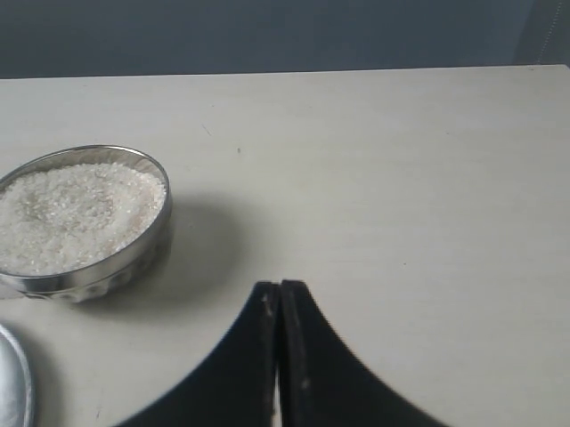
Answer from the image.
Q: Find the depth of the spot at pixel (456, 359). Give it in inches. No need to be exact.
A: 12 inches.
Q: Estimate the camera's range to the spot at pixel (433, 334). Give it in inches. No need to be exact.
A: 12 inches.
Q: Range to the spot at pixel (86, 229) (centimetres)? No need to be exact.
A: 32 centimetres.
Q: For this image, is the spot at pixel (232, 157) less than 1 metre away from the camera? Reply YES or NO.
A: YES.
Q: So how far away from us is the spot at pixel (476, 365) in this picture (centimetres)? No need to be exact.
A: 29 centimetres.
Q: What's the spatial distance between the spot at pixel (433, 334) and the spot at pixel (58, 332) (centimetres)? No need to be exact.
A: 27 centimetres.
